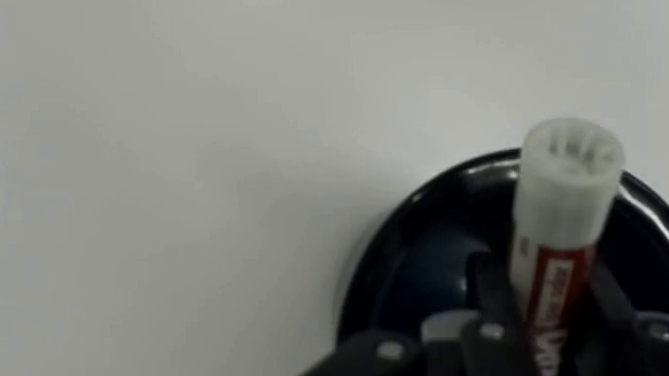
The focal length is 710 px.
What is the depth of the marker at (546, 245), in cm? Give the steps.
Real span ≈ 1.6 cm
Endpoints: (512, 240), (595, 253)
Span in the image = √((595 - 512)² + (253 - 240)²) = 84 px
Depth = focal length · real span / span in the image = 710 · 1.6 / 84 = 13.5 cm
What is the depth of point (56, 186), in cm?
25.9
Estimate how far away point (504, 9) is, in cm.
28.5
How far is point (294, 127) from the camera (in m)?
0.272
